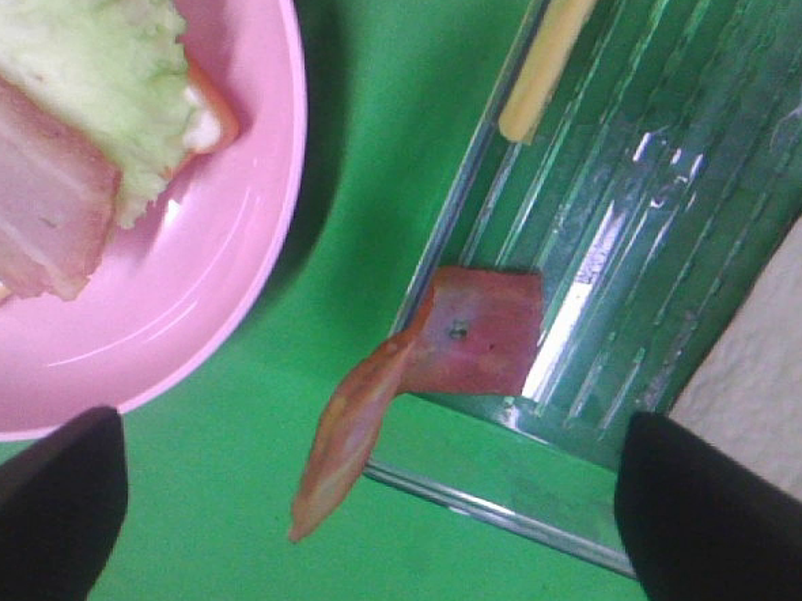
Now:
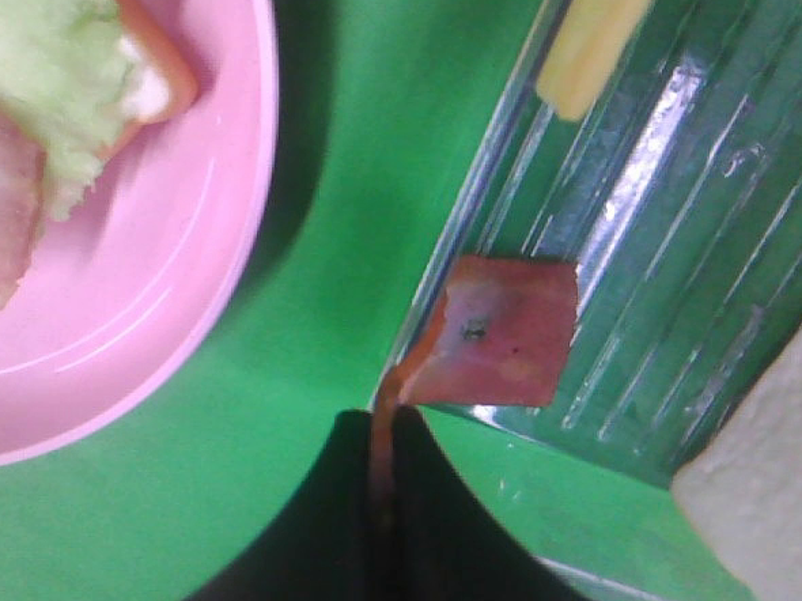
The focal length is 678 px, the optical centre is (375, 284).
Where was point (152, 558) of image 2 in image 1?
[175, 536]
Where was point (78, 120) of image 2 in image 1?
[149, 149]
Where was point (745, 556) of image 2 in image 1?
hidden
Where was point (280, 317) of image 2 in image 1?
[296, 318]
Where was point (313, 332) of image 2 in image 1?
[323, 331]
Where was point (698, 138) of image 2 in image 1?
[632, 174]
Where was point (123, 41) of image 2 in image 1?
[187, 90]
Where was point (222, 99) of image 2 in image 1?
[259, 137]
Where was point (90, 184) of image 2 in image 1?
[153, 199]
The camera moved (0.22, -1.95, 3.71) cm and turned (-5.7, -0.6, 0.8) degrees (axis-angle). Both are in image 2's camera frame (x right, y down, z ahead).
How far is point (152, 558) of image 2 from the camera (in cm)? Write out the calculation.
Match in image 1: (175, 536)
Lens distortion: small
With the camera's turn undone = (175, 536) rotated by (5.7, 0.6, -0.8) degrees = (192, 464)
Parallax in y = 464 - 558 = -94 px
Pixels from centre = 464 - 284 = 180 px
Depth = (focal length × move down - pixels from centre × move ahead) / parallax = (678 × (-1.95) - 180 × 3.71) / (-94) = (-1322.1 - 667.8) / (-94) = -1989.9 / (-94) = 21.2 cm
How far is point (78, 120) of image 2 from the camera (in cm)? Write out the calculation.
Match in image 1: (149, 149)
Lens distortion: small
With the camera's turn undone = (149, 149) rotated by (5.7, 0.6, -0.8) degrees = (149, 81)
Parallax in x = 149 - 78 = 71 px
Pixels from centre = 149 - 375 = -226 px
Depth = (focal length × move right - pixels from centre × move ahead) / parallax = (678 × 0.22 - (-226) × 3.71) / 71 = (149.16 - (-838.46)) / 71 = 987.62 / 71 = 13.9 cm
